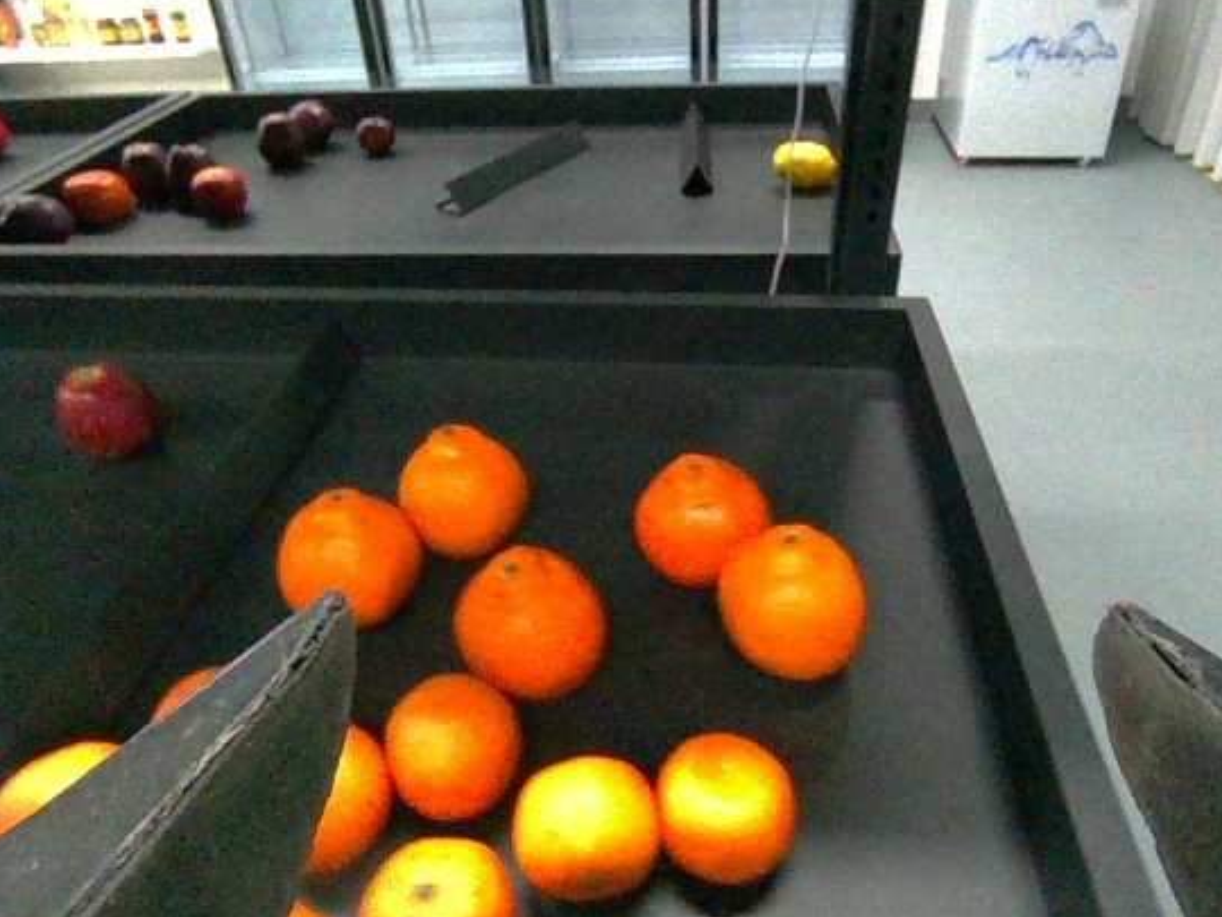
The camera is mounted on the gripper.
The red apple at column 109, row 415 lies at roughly 819mm from the camera.
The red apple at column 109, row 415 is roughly 102mm across.
